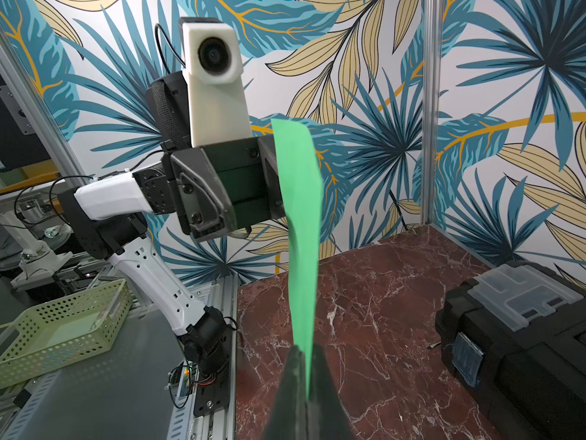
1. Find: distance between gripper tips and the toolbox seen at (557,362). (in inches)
15.3 inches
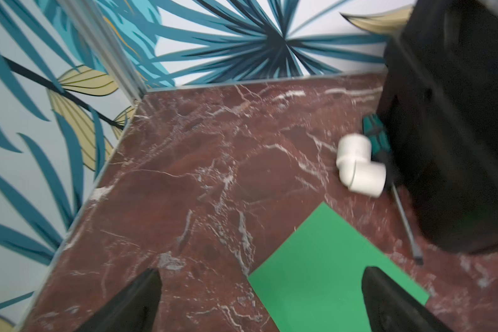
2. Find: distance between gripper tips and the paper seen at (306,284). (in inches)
5.3 inches
